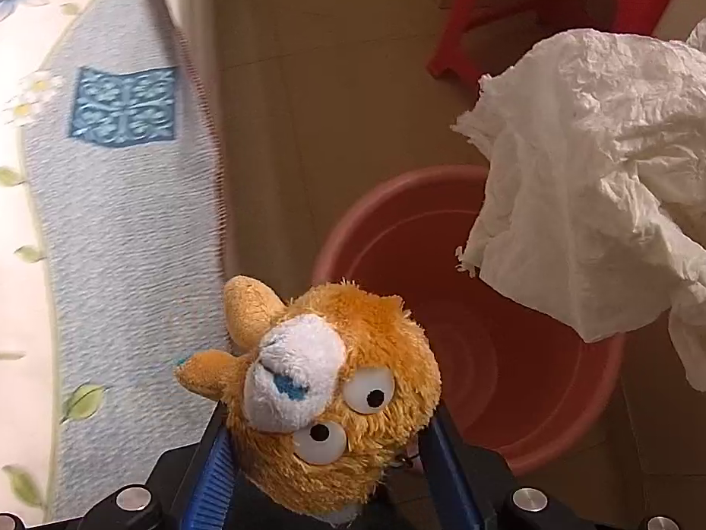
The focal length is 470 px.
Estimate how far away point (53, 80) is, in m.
0.34
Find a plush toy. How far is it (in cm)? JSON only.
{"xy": [332, 387], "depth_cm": 9.2}
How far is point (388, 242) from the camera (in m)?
0.44
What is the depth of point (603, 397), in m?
0.32
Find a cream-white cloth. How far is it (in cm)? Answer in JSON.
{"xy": [619, 147], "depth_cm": 9.9}
